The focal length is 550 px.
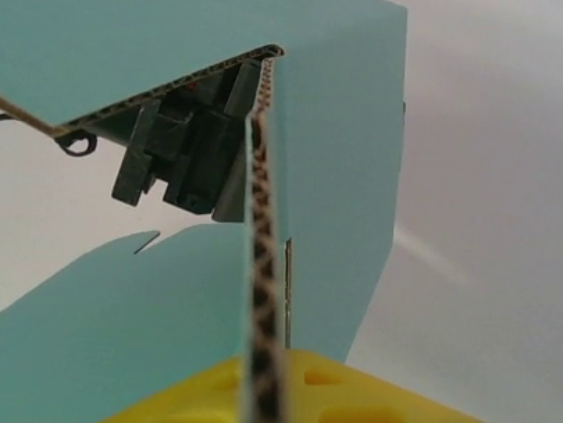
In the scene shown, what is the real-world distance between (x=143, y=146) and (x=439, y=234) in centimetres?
23.7

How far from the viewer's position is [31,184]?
1.555 ft

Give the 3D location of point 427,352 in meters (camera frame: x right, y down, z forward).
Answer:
(0.083, 0.080, 0.320)

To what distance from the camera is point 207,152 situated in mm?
188

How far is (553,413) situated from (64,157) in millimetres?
417

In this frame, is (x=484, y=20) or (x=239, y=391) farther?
(x=484, y=20)

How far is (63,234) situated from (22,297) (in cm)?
5.8

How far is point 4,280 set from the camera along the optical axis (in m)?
0.412

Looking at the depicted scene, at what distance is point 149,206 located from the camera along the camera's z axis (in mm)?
426

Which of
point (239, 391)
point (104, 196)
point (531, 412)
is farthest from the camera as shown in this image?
point (104, 196)

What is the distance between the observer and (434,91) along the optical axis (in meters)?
0.437

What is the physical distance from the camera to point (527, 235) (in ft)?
1.139

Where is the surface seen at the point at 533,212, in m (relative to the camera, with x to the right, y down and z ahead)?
(0.161, 0.000, 0.355)

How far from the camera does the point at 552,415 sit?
288 mm

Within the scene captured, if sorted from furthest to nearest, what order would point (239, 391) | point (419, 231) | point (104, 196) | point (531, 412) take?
point (104, 196), point (419, 231), point (531, 412), point (239, 391)

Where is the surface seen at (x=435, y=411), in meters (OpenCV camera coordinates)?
(0.020, 0.025, 0.072)

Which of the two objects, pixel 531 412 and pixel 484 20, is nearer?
pixel 531 412

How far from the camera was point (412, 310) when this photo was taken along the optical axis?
337 mm

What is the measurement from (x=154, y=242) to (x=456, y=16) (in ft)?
1.077

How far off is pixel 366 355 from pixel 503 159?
0.557 feet

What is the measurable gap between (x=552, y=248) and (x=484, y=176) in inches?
2.65

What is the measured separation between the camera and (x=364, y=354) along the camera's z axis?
32.8 centimetres

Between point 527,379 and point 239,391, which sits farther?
point 527,379
